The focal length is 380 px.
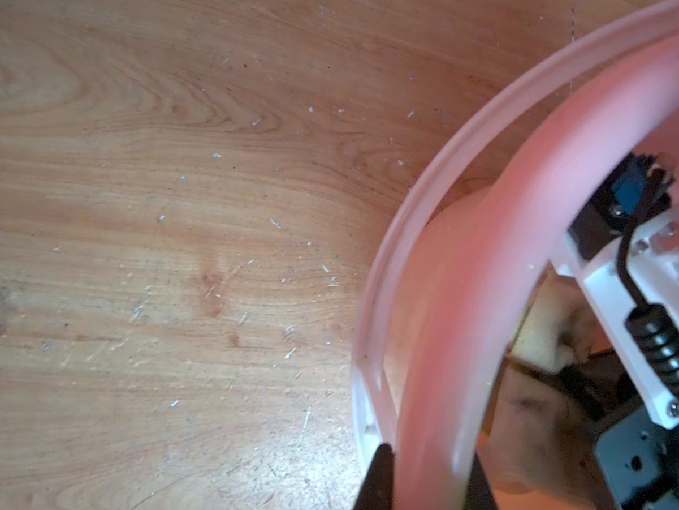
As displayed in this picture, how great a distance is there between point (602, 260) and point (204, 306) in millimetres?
216

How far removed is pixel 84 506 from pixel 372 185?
0.768 ft

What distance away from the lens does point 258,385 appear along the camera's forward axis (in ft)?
0.825

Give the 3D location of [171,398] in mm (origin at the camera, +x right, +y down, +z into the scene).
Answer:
(-93, 78, 249)

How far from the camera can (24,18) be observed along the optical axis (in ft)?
0.795

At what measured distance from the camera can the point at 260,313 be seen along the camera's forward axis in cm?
25.0

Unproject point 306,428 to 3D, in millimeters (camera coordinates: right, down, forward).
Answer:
(-18, 102, 253)

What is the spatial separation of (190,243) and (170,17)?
122mm

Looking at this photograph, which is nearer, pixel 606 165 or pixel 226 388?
pixel 606 165

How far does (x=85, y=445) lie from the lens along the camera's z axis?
249 millimetres

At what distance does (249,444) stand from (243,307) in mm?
78

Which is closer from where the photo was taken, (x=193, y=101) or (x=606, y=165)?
(x=606, y=165)

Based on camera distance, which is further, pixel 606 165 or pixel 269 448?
pixel 269 448

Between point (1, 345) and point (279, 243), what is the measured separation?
147 mm

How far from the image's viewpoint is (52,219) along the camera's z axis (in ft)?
0.804

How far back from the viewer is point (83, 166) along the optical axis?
245mm

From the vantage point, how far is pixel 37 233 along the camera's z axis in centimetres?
24.5

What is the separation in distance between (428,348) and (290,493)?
0.228m

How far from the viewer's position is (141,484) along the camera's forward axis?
250 millimetres

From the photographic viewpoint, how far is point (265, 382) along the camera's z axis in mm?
251

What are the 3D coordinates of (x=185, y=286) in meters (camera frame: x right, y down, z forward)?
(-0.086, 0.017, 0.248)
